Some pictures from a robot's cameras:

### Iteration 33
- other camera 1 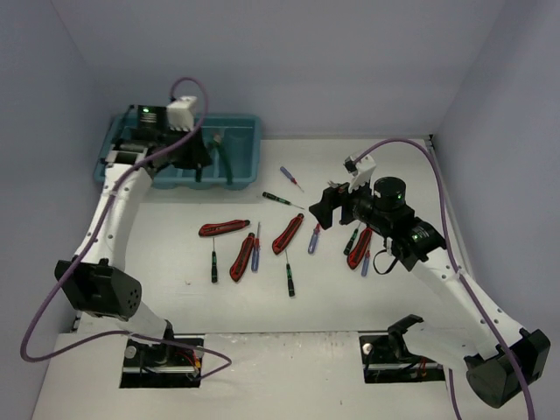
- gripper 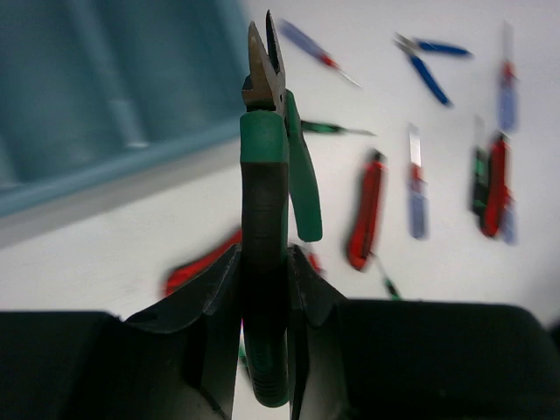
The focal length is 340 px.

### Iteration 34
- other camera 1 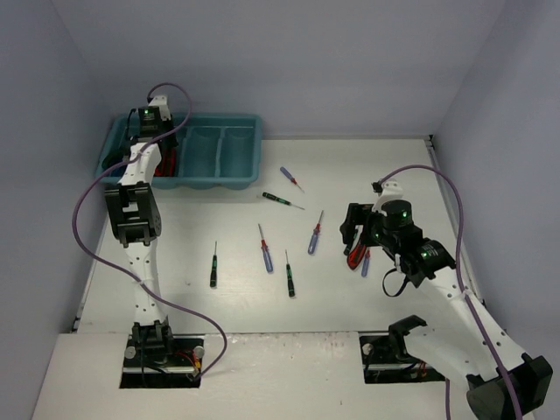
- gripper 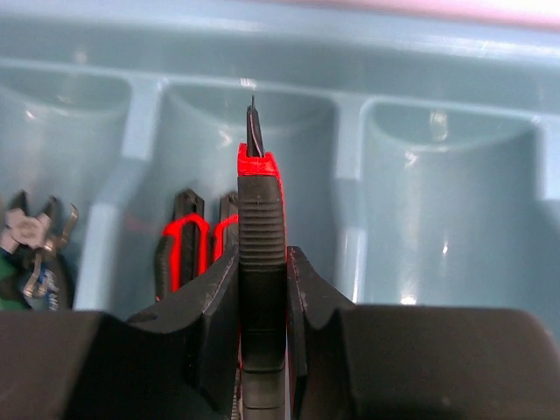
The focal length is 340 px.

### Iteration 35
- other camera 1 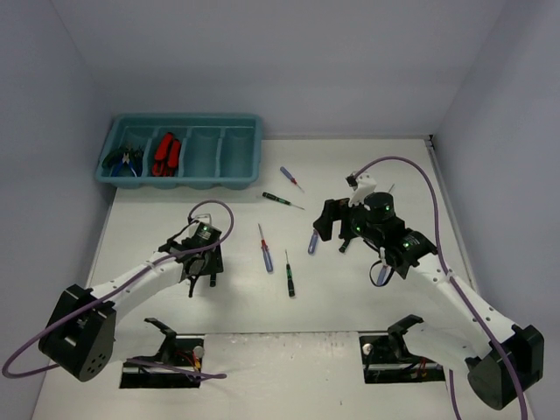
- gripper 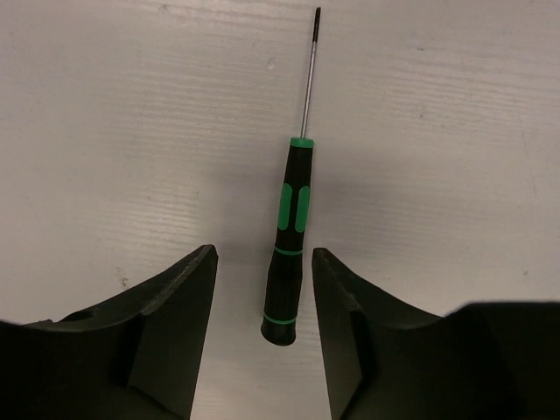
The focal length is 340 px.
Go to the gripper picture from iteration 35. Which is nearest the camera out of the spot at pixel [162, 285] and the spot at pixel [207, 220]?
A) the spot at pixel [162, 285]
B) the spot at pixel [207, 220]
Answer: A
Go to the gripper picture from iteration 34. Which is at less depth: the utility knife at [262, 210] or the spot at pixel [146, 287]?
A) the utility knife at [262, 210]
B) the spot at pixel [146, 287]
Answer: A
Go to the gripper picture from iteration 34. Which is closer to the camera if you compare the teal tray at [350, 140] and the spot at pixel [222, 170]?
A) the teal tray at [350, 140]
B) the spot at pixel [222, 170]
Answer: A
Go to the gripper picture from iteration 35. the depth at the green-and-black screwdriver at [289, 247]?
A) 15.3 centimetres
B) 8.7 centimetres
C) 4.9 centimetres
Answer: A
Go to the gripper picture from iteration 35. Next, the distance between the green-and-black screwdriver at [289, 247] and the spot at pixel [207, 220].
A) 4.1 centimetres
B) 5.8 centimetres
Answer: A
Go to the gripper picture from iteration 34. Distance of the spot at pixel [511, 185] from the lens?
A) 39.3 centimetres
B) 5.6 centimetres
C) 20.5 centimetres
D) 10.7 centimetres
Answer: C
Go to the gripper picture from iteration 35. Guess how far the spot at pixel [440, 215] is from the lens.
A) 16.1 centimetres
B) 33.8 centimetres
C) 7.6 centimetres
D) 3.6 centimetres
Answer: A
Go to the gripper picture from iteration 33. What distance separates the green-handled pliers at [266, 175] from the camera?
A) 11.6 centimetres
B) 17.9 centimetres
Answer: A
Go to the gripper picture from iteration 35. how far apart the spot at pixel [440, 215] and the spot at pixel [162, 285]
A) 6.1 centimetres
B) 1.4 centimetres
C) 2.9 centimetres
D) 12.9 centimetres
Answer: D
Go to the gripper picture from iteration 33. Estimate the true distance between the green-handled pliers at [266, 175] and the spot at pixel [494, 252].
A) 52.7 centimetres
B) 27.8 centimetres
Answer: A
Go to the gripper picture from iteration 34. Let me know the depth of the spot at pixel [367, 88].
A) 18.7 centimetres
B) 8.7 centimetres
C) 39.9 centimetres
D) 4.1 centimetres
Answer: A
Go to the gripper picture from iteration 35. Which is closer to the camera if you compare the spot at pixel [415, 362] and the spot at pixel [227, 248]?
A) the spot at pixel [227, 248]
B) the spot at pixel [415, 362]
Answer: B
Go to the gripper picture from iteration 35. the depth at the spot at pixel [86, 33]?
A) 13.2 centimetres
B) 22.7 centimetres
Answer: A
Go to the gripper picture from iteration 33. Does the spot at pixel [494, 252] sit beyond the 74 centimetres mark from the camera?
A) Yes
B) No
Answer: B
